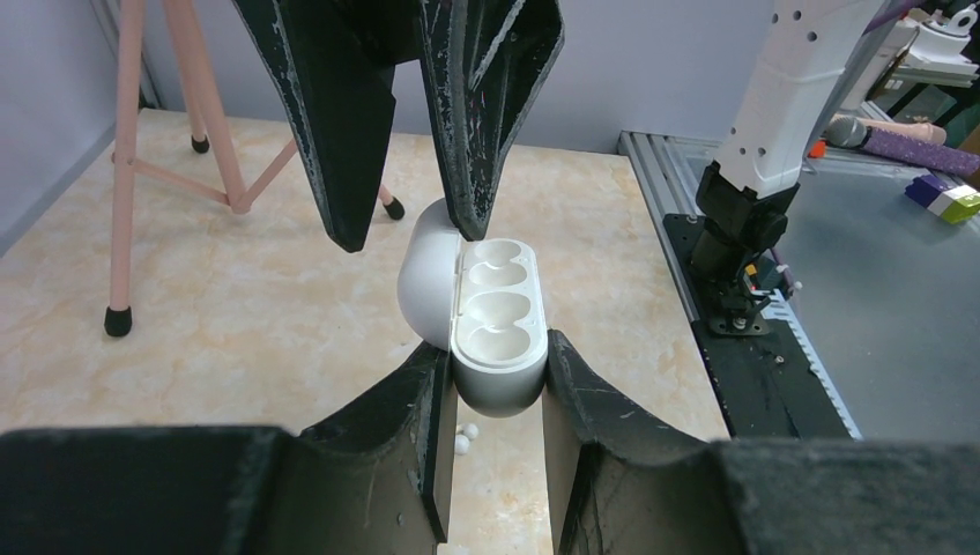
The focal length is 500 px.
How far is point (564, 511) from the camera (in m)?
0.105
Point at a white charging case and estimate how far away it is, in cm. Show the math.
Pixel: (470, 305)
Endpoints: (419, 216), (542, 387)
Apparent span = sqrt((542 - 419)**2 + (387 - 216)**2) = 211 px
Real span ~ 5.4 cm
Distance from the camera = focal length * real span / apparent span = 500 * 5.4 / 211 = 12.8 cm
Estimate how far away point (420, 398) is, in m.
0.096
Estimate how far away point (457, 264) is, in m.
0.129
